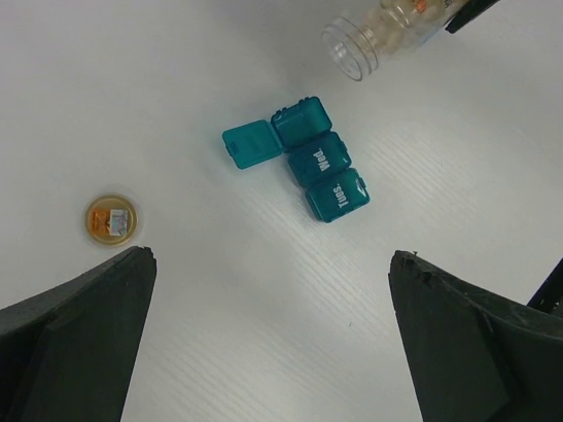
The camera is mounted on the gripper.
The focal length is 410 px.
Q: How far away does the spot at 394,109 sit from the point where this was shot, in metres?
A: Approx. 0.316m.
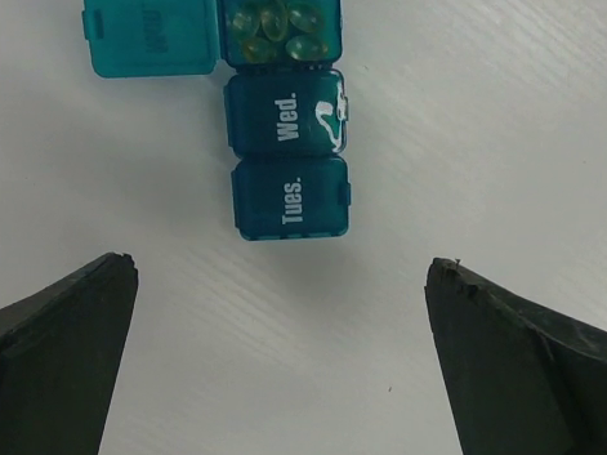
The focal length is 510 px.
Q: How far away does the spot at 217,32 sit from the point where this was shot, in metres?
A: Approx. 0.160m.
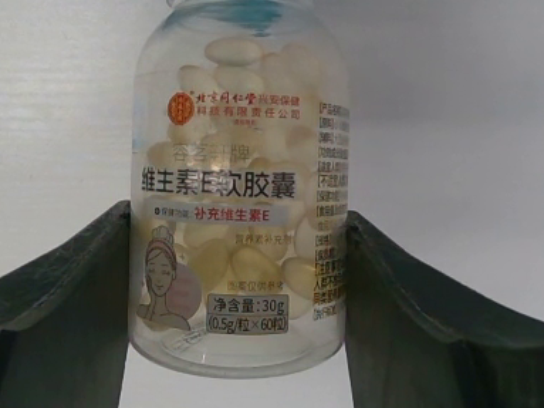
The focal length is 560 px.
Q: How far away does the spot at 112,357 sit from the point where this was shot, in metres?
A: Approx. 0.120m.
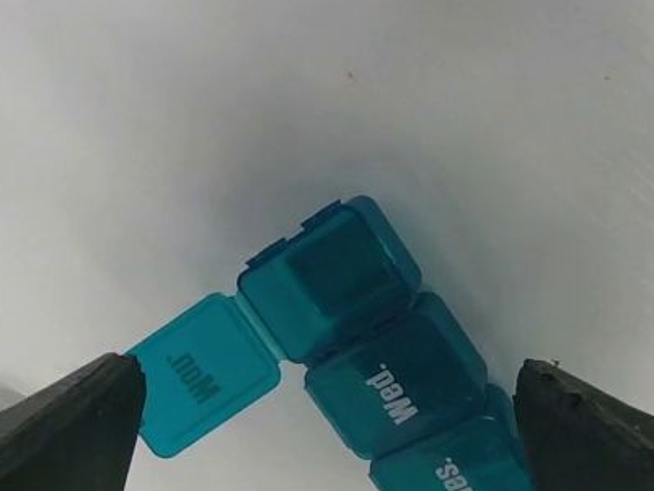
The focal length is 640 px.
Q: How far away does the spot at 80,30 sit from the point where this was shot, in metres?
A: Approx. 0.176m.
